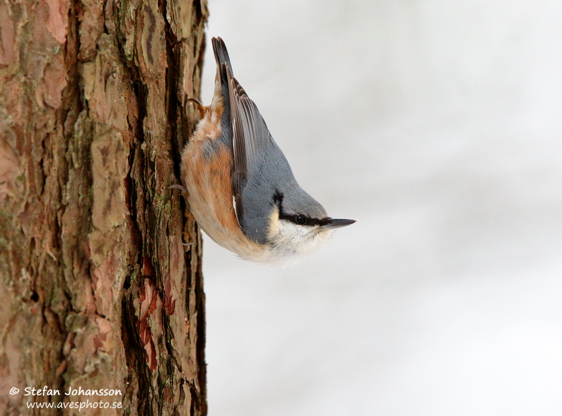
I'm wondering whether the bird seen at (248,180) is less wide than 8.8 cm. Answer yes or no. yes
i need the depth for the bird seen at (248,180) roughly 29.7 cm
